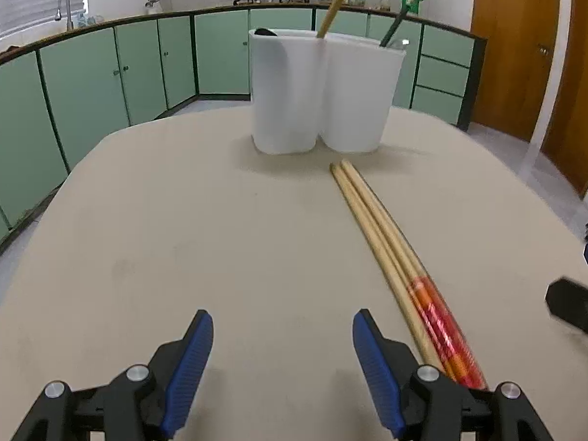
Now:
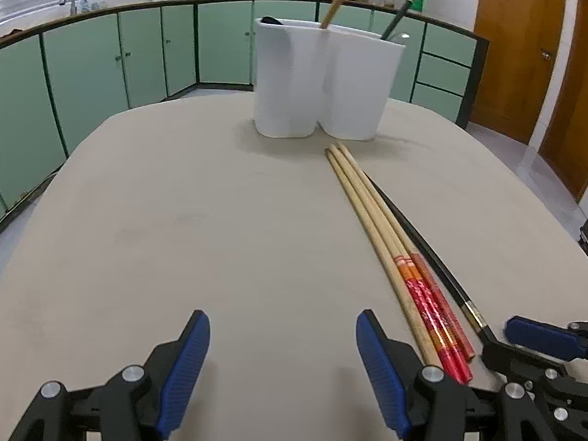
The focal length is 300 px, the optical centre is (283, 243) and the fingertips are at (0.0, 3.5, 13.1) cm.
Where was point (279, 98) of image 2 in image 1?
[277, 113]
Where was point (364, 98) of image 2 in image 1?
[366, 109]
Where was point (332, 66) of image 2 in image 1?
[330, 77]
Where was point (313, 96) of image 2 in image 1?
[313, 109]
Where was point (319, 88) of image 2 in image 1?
[318, 100]
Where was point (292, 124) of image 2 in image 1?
[291, 139]
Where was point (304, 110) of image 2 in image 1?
[303, 124]
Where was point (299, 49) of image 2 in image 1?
[295, 61]
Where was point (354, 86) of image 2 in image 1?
[355, 97]
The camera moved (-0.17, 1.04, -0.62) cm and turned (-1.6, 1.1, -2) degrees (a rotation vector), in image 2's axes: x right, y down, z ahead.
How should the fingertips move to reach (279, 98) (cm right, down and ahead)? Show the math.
Same point in image 1: (277, 113)
Lens distortion: too large to triangulate
Estimated depth ≈ 27.2 cm
Right of the camera ≈ -0.4 cm
Down from the camera ≈ -14.3 cm
From the fingertips = (right, down, depth) - fingertips = (-0.4, -14.3, 27.2) - (0.0, 3.5, 13.1) = (-0.4, -17.8, 14.1) cm
Between the fingers? no
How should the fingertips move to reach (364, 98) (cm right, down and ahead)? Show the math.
Same point in image 1: (366, 109)
Lens distortion: too large to triangulate
Estimated depth ≈ 28.3 cm
Right of the camera ≈ 8.5 cm
Down from the camera ≈ -15.4 cm
From the fingertips = (right, down, depth) - fingertips = (8.5, -15.4, 28.3) - (0.0, 3.5, 13.1) = (8.5, -18.9, 15.2) cm
Between the fingers? no
